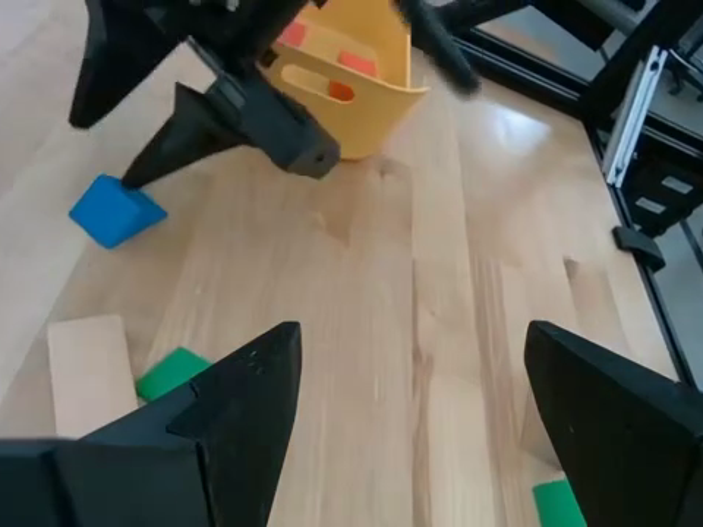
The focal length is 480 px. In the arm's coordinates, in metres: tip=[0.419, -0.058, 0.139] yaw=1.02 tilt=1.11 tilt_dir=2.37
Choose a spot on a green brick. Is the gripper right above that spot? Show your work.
Green brick: pixel (183, 365)
Going straight down, the gripper lands at: (267, 504)
Offset right in the picture ~ -0.050 m
Offset up in the picture ~ 0.054 m
Picture right, in the arm's axes = (cos(yaw), sin(yaw)) = (cos(1.02), sin(1.02)) = (0.523, 0.852)
Picture up, in the arm's axes = (-sin(yaw), cos(yaw)) = (-0.852, 0.523)
Move = offset right * picture right + offset up * picture up = -0.050 * (0.523, 0.852) + 0.054 * (-0.852, 0.523) = (-0.072, -0.014) m
Target = tip + move = (0.419, -0.058) + (-0.072, -0.014) = (0.347, -0.072) m
Length of the move = sqrt((-0.072)**2 + (-0.014)**2) = 0.073 m
Lined up (within 0.02 m)? 0.073 >= 0.02, so no
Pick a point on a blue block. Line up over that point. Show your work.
Blue block: pixel (116, 211)
Going straight down, the gripper lands at: (267, 504)
Offset right in the picture ~ -0.102 m
Offset up in the picture ~ 0.122 m
Picture right, in the arm's axes = (cos(yaw), sin(yaw)) = (cos(1.02), sin(1.02)) = (0.523, 0.852)
Picture up, in the arm's axes = (-sin(yaw), cos(yaw)) = (-0.852, 0.523)
Move = offset right * picture right + offset up * picture up = -0.102 * (0.523, 0.852) + 0.122 * (-0.852, 0.523) = (-0.157, -0.023) m
Target = tip + move = (0.419, -0.058) + (-0.157, -0.023) = (0.262, -0.081) m
Length of the move = sqrt((-0.157)**2 + (-0.023)**2) = 0.159 m
Already lined up (within 0.02 m)? 0.159 >= 0.02, so no
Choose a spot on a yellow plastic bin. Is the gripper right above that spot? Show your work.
Yellow plastic bin: pixel (359, 95)
Going straight down, the gripper lands at: (267, 504)
Offset right in the picture ~ 0.008 m
Offset up in the picture ~ 0.218 m
Picture right, in the arm's axes = (cos(yaw), sin(yaw)) = (cos(1.02), sin(1.02)) = (0.523, 0.852)
Picture up, in the arm's axes = (-sin(yaw), cos(yaw)) = (-0.852, 0.523)
Move = offset right * picture right + offset up * picture up = 0.008 * (0.523, 0.852) + 0.218 * (-0.852, 0.523) = (-0.182, 0.121) m
Target = tip + move = (0.419, -0.058) + (-0.182, 0.121) = (0.237, 0.063) m
Length of the move = sqrt((-0.182)**2 + 0.121**2) = 0.219 m
Lined up (within 0.02 m)? 0.219 >= 0.02, so no
